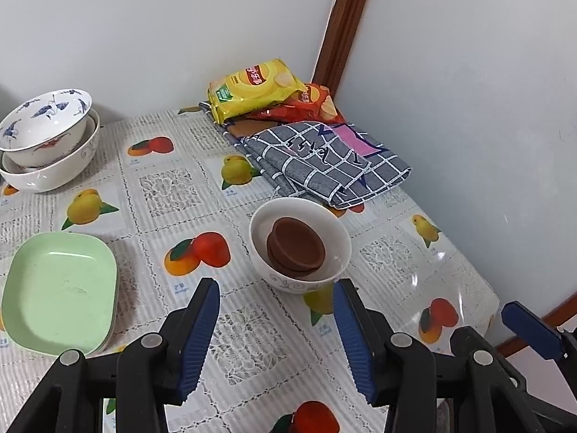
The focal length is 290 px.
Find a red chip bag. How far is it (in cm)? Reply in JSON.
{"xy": [313, 105], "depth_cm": 56.4}
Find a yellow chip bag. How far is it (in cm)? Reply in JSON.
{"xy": [261, 86], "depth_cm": 51.3}
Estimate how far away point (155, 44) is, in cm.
45.1
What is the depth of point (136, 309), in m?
0.281
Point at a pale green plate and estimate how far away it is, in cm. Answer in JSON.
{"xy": [60, 285], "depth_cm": 25.5}
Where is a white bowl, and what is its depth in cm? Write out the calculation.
Position in the image: (336, 241)
Endpoints: (249, 245), (351, 245)
Size in the image = 351 − 249 = 102 px
Real size ≈ 12.2 cm
Distance from the camera = focal length × real size ÷ size in the image = 290 × 12.2 ÷ 102 = 34.7 cm
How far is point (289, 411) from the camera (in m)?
0.243
